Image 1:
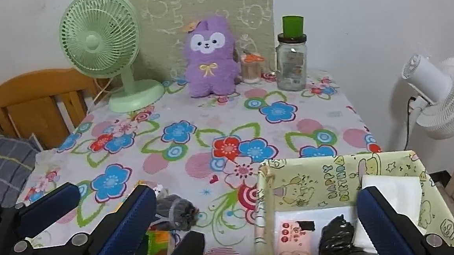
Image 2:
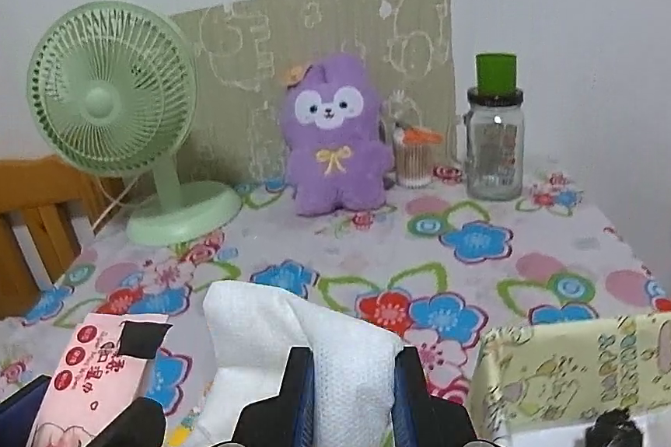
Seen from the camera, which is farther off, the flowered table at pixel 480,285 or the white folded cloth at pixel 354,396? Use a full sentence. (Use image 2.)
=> Measured from the camera, the farther of the flowered table at pixel 480,285 and the white folded cloth at pixel 354,396 is the flowered table.
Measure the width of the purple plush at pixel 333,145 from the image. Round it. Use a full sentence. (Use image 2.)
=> Width-wise, the purple plush at pixel 333,145 comes in at 13 centimeters.
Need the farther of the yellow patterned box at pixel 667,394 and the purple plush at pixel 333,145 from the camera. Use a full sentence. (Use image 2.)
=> Comparing how far the yellow patterned box at pixel 667,394 and the purple plush at pixel 333,145 are from the camera, the farther is the purple plush.
